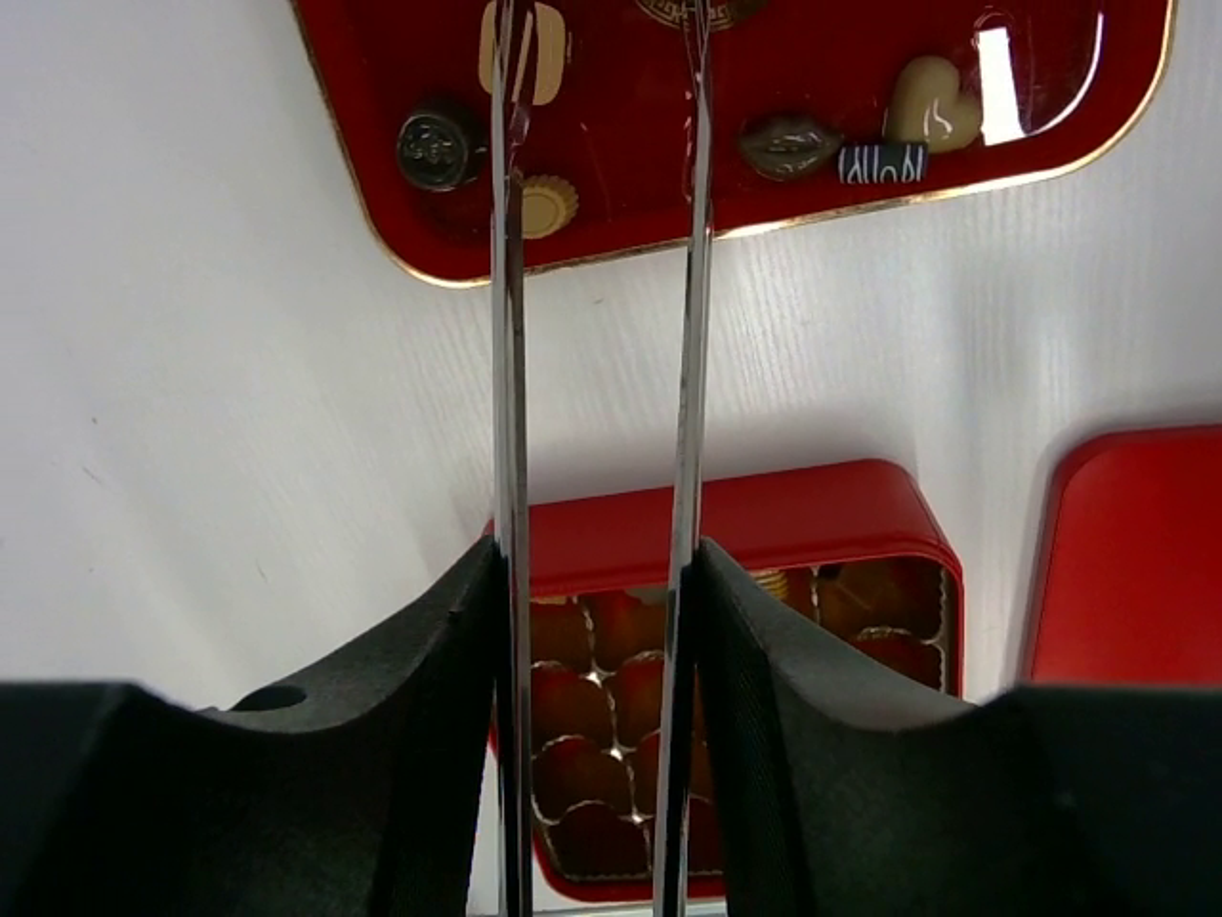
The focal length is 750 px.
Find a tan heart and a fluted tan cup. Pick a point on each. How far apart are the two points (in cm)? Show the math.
Tan heart: pixel (928, 100), depth ~ 21.9 cm
Fluted tan cup: pixel (550, 201), depth ~ 23.6 cm
Offset in the image plane ~ 11.5 cm
Depth offset = 23.6 - 21.9 = 1.7 cm
Total distance = sqrt(offset in the image plane**2 + depth offset**2) = sqrt(11.5**2 + 1.7**2) = 11.6 cm
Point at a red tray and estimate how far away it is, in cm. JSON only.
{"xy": [802, 214], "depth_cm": 23.0}
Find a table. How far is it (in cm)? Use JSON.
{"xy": [231, 383], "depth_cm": 29.7}
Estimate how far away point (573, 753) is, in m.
0.320
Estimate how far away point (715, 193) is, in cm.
24.6
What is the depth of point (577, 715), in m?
0.310
